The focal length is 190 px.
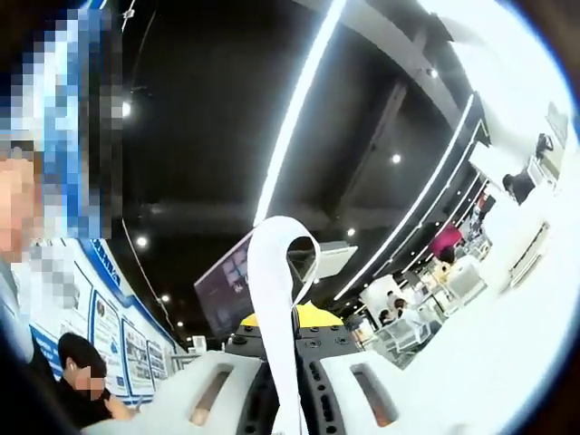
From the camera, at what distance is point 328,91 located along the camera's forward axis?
1.78 meters

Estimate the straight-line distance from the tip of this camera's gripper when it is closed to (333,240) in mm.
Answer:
3435

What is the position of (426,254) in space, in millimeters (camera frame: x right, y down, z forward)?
(4773, 1199, 5407)

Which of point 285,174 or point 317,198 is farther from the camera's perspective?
point 317,198

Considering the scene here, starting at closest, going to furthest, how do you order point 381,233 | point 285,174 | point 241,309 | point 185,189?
point 241,309 → point 185,189 → point 285,174 → point 381,233

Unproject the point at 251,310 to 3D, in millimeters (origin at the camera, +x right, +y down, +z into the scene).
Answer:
(-170, 395, 759)

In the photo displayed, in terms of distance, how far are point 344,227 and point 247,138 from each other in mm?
2268

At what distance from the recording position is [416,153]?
2709 mm

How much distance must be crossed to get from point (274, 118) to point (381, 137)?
5.159ft

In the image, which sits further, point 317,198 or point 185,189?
point 317,198

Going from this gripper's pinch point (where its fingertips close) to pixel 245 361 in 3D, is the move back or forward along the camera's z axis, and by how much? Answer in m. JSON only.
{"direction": "back", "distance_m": 0.074}

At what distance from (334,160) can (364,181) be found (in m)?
0.70

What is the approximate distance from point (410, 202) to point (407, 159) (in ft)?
3.83

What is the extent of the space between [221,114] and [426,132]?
10.525 feet

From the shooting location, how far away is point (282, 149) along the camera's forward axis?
165.4cm

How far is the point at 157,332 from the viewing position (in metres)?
2.70

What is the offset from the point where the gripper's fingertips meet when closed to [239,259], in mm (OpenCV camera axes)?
(-245, 127, 722)

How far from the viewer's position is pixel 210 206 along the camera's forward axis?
227.9 cm

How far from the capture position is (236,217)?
8.229 feet

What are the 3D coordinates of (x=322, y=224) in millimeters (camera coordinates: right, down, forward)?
(521, 69, 3114)

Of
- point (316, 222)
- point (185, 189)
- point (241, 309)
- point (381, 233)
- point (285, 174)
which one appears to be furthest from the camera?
point (381, 233)

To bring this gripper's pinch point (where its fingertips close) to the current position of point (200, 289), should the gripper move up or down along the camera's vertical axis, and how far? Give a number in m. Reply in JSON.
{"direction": "down", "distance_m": 0.328}

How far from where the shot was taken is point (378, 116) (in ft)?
6.98

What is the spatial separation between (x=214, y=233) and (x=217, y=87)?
1.88 meters

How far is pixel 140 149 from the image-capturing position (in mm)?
1528

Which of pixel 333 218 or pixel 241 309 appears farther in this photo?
pixel 333 218

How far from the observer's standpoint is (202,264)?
9.099 ft
